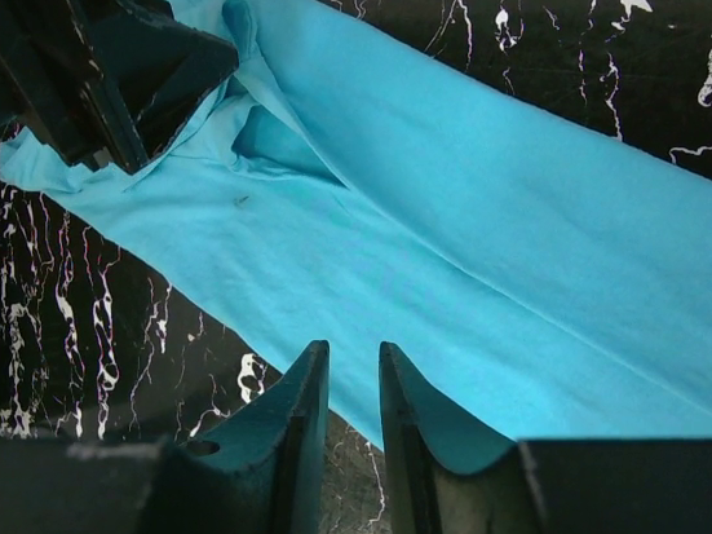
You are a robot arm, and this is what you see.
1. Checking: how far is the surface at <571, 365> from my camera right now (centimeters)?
Depth: 24.2 centimeters.
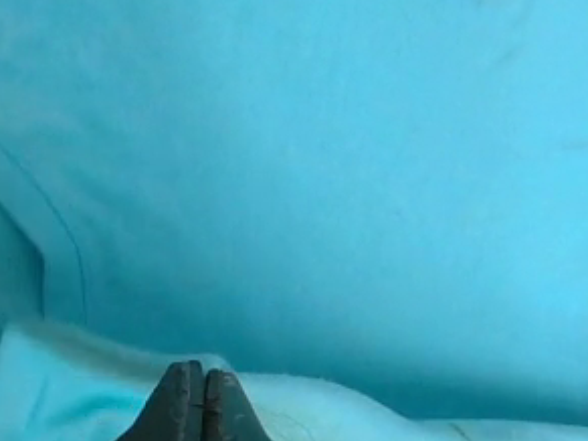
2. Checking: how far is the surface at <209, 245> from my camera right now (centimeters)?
Depth: 32.8 centimeters.
